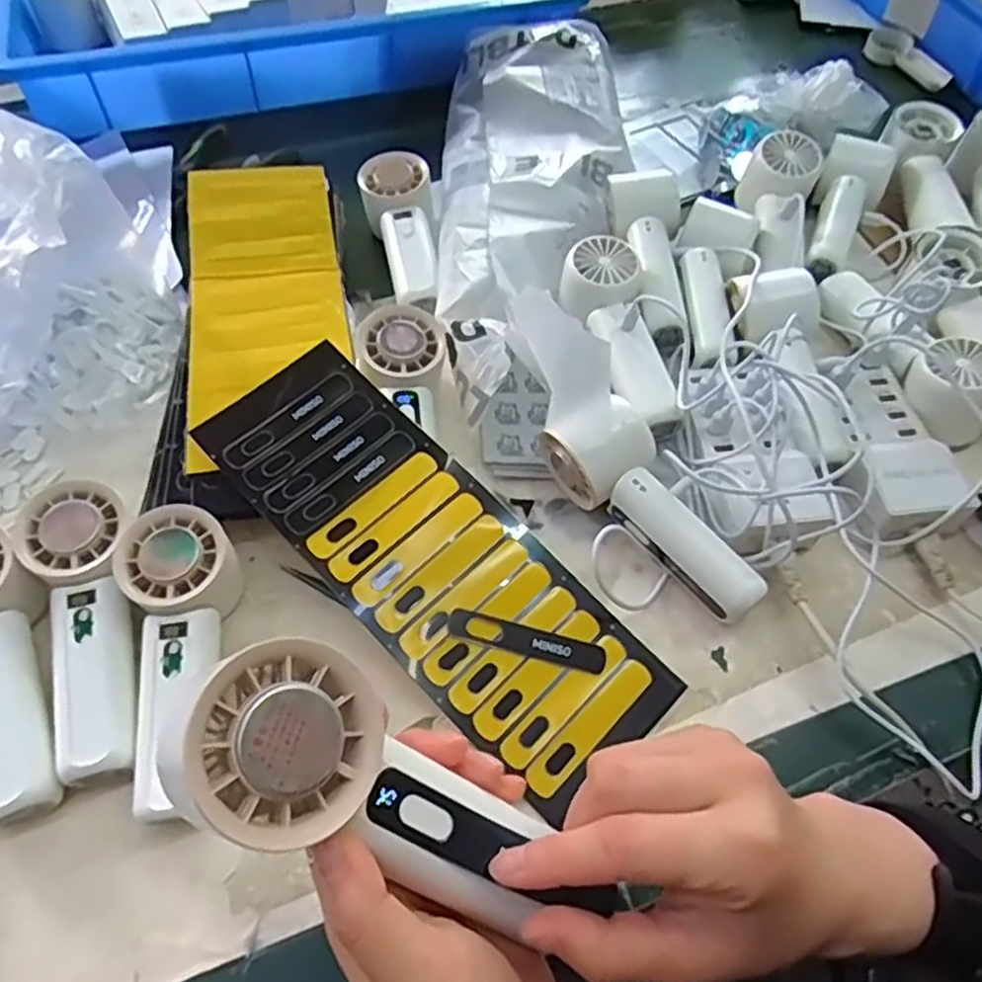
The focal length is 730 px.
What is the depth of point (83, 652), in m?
0.365
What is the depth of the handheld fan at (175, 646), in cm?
38.6
